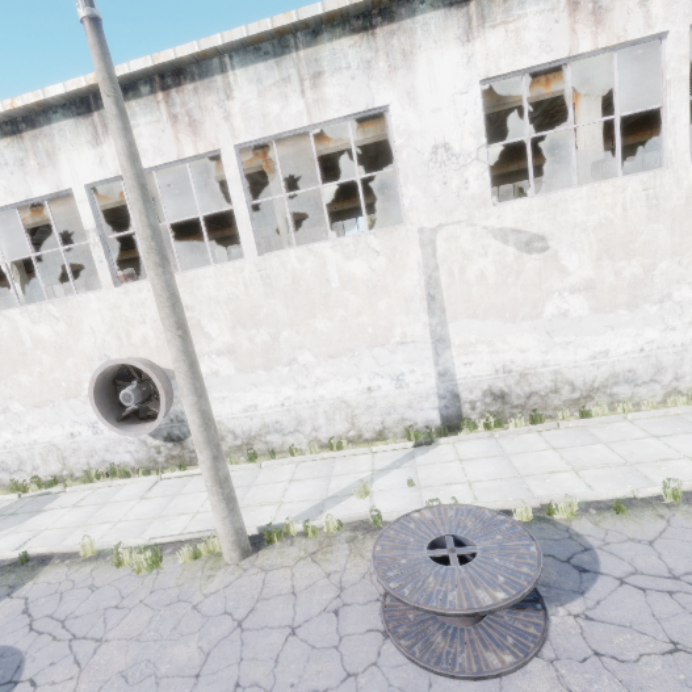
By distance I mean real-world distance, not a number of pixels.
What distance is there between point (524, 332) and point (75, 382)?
12.4 metres

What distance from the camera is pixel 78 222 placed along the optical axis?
2288cm

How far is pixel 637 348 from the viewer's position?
10.4 meters

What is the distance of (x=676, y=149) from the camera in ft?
31.6

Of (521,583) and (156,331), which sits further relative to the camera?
(156,331)

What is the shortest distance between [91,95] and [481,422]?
1260cm

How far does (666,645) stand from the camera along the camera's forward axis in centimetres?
451

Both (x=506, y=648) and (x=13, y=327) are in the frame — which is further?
(x=13, y=327)

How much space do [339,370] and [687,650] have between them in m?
8.10

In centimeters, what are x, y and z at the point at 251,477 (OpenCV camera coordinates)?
(-244, 340, 1051)

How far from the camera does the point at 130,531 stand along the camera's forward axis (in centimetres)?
886

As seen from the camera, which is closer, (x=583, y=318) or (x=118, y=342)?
(x=583, y=318)

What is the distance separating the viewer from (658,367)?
34.3ft

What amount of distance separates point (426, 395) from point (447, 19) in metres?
8.40

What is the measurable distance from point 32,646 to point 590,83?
17.0 m

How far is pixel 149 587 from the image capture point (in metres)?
6.86

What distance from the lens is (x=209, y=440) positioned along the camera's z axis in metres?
6.82

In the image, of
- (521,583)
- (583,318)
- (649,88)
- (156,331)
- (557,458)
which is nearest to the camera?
(521,583)

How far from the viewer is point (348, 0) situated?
924 cm

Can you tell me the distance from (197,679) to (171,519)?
15.2ft

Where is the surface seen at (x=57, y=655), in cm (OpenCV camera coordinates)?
(-422, 453, 568)

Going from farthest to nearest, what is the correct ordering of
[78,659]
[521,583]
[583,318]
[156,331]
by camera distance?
[156,331] → [583,318] → [78,659] → [521,583]

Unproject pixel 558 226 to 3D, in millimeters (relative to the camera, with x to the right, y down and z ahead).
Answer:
(4861, -2701, 10073)
